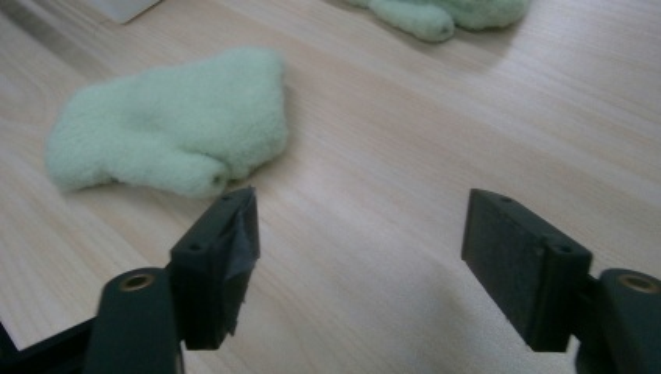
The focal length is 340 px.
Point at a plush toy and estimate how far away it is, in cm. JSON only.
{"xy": [173, 128], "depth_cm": 14.6}
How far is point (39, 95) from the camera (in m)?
0.201
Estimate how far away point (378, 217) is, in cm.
13.9
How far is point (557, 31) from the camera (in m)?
0.180
